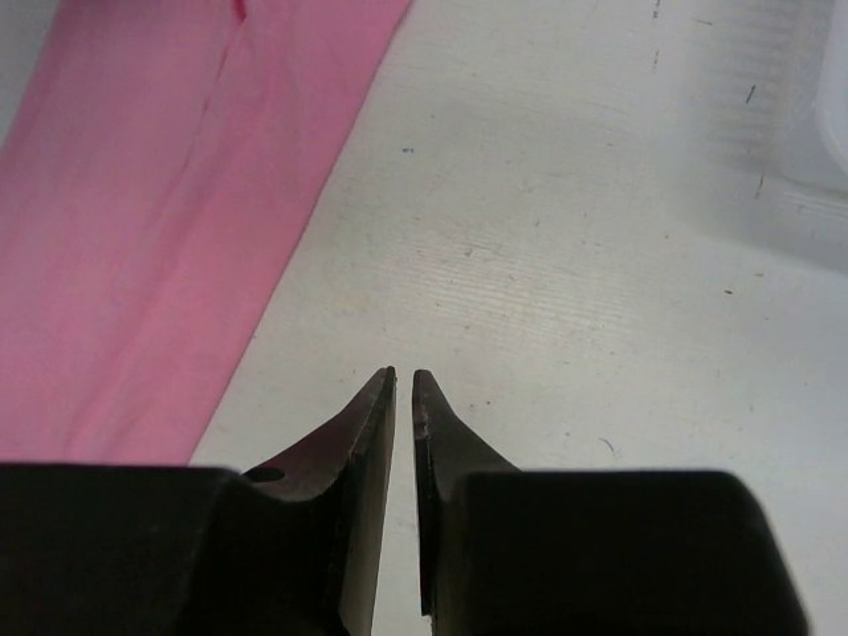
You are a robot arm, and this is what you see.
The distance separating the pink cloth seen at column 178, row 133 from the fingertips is 0.29 meters.
